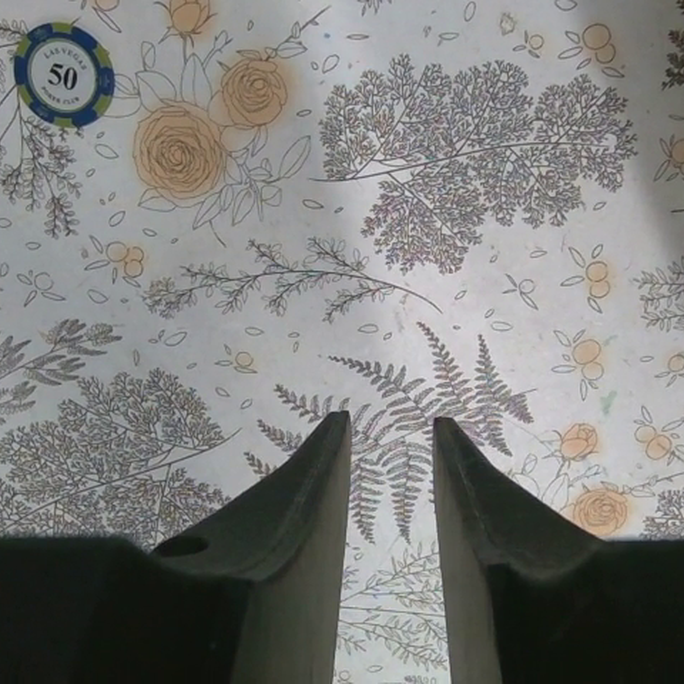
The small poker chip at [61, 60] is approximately 4.2 cm in width.
